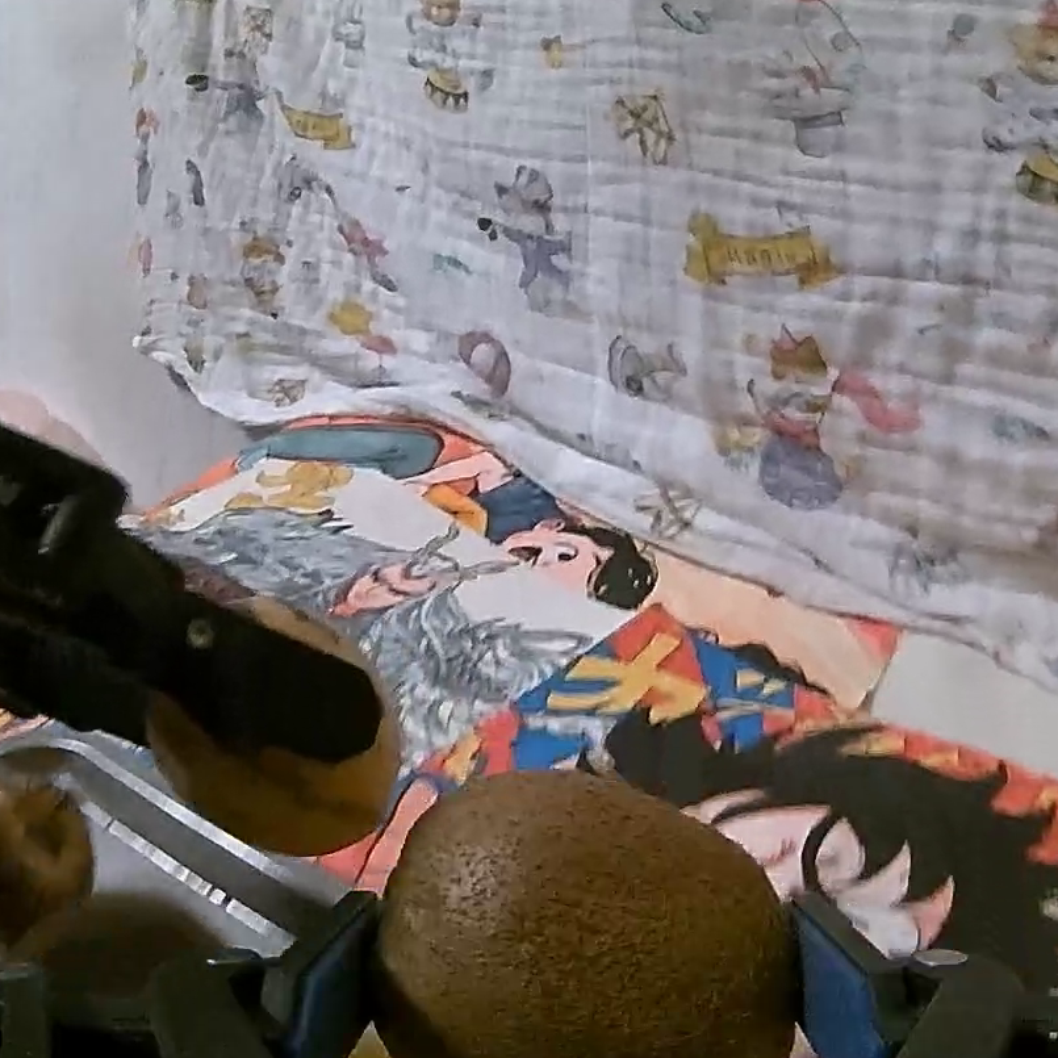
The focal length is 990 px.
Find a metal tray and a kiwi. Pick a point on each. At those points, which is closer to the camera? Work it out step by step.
Metal tray: pixel (139, 824), depth ≈ 29.1 cm
Kiwi: pixel (585, 966), depth ≈ 11.2 cm
Comparison: 11.2 < 29.1
Answer: kiwi
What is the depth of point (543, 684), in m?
0.36
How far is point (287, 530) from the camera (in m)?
0.46
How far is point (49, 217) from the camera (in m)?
0.81
